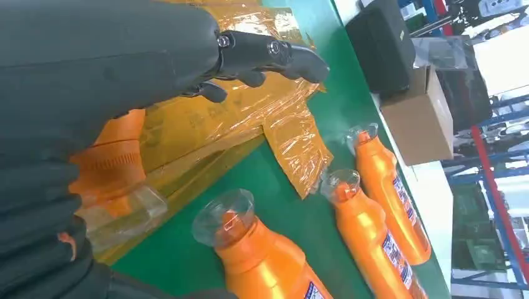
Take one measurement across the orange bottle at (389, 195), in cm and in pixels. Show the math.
True size ≈ 27.2 cm
Opposite edges: (362, 127), (416, 264)
Apparent size = √((416 − 362)² + (264 − 127)²) = 147 px
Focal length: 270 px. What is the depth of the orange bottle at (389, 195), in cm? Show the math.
Depth = focal length × true size / apparent size = 270 × 27.2 / 147 = 50.0 cm
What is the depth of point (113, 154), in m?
0.156
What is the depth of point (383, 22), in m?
0.645
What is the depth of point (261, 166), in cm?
34.5
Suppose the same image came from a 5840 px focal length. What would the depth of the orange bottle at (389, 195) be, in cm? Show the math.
Depth = focal length × true size / apparent size = 5840 × 27.2 / 147 = 1080.6 cm
